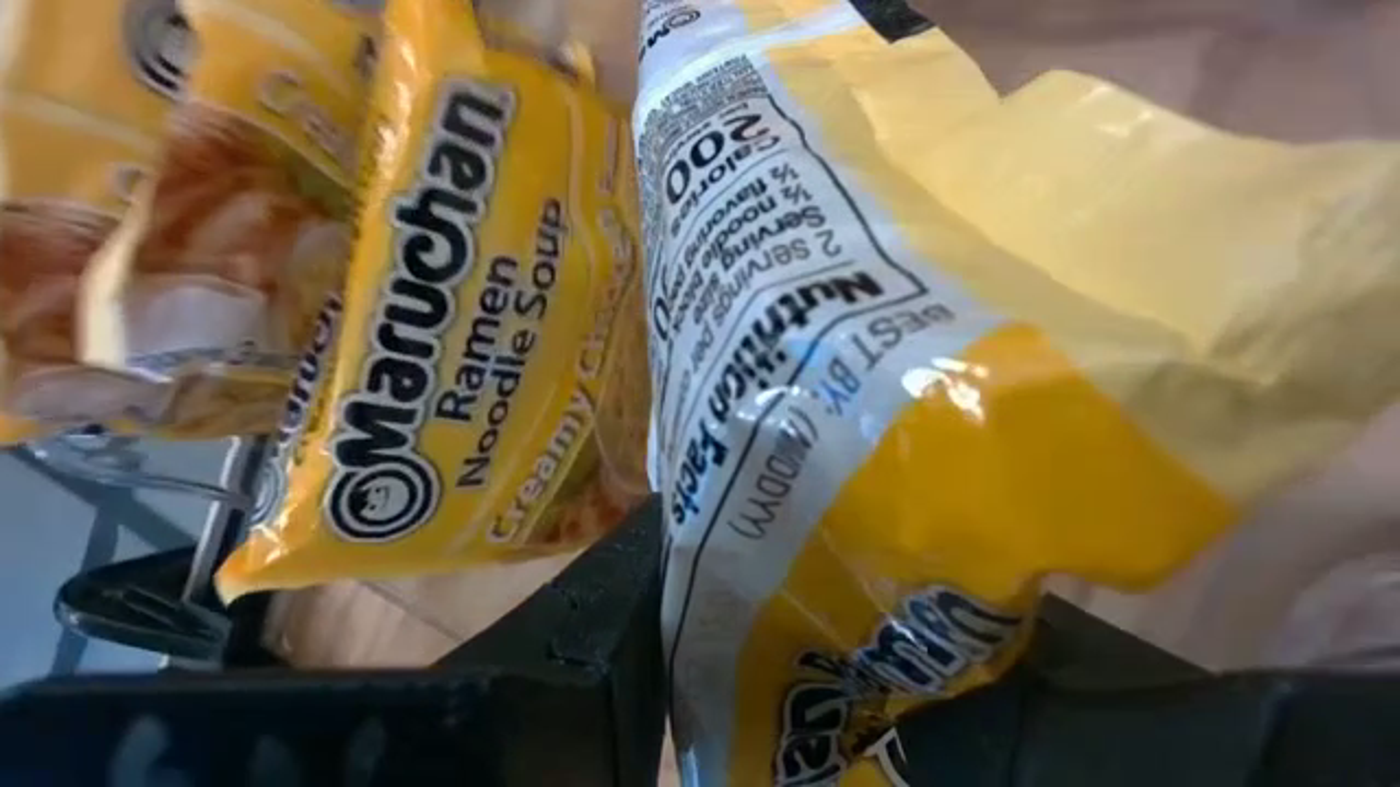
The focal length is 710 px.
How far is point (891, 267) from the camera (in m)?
0.061
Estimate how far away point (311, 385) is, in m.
0.145
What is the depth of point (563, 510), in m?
0.184
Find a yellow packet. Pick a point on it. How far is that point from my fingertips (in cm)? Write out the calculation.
Where the fingertips would meet: at (771, 523), depth ≈ 11.0 cm
Yellow packet: at (449, 473), depth ≈ 16.0 cm
Forward = object depth - fingertip depth = 16.0 - 11.0 = 5.0 cm
Right of the fingertips ≈ -6.8 cm
Down from the fingertips ≈ -0.2 cm
Distance = √(forward² + right² + down²) = √(5.0² + (-6.8)² + (-0.2)²) = 8.4 cm
